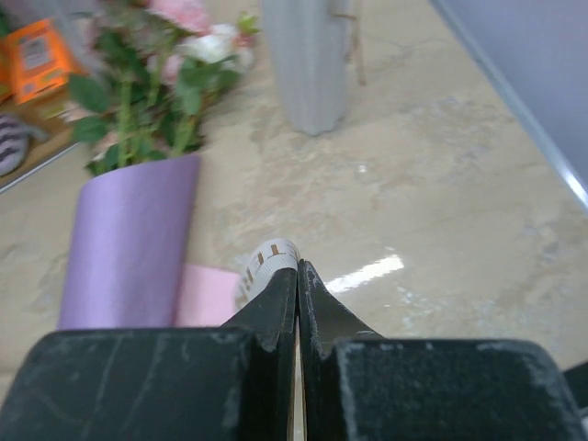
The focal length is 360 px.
(1) At what distance from the camera does pixel (539,68) appear?
a: 172.7cm
b: 44.1cm
c: 87.3cm
Solution: b: 44.1cm
(2) At what distance from the camera does pixel (125,72) appear?
a: 42.6cm
b: 143.6cm
c: 78.3cm
d: 23.2cm
Solution: a: 42.6cm
(3) At what distance from the camera does pixel (447,140) appear?
a: 43.5cm
b: 22.3cm
Solution: a: 43.5cm
(4) At what distance from the camera does pixel (137,306) appear?
a: 34.0cm
b: 19.7cm
c: 58.6cm
Solution: a: 34.0cm
(5) At what distance from the camera does pixel (60,244) appear?
a: 22.5cm
b: 11.6cm
c: 6.0cm
d: 43.8cm
Solution: d: 43.8cm
(6) At what distance from the camera does pixel (323,195) appear?
a: 27.1cm
b: 17.2cm
c: 42.7cm
d: 10.9cm
Solution: c: 42.7cm
